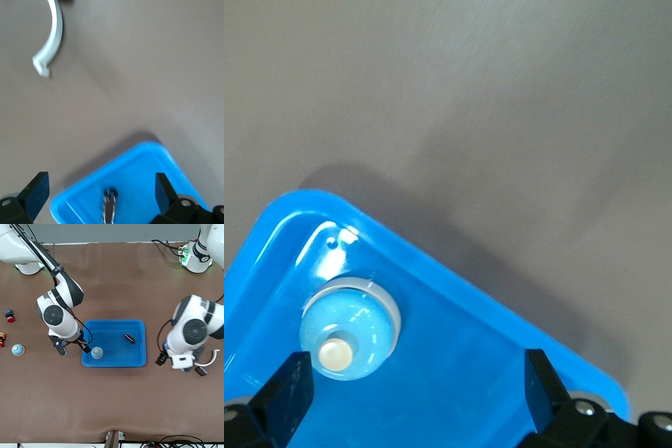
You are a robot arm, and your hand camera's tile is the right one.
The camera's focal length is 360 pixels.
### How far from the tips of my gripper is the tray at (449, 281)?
Close to 0.053 m.

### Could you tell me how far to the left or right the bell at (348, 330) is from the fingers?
Should be 0.043 m left.

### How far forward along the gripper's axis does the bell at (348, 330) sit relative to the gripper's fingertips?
Estimated 0.047 m.

